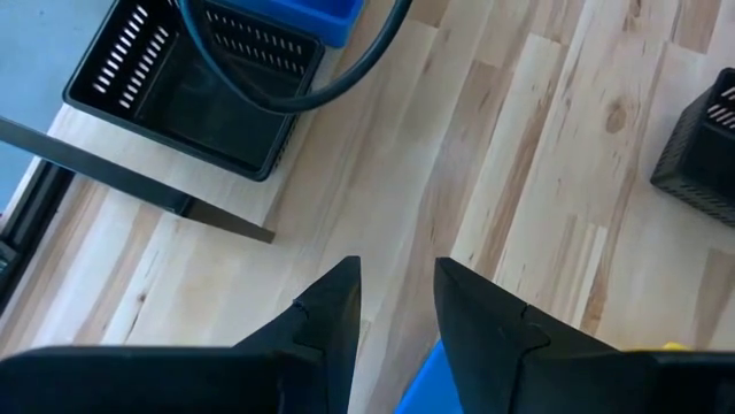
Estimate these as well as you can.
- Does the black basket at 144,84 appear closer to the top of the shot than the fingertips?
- yes
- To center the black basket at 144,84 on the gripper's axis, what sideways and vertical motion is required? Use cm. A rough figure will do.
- left 21 cm, then up 5 cm
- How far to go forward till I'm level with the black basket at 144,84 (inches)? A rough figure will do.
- about 10 in
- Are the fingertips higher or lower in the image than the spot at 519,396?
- higher
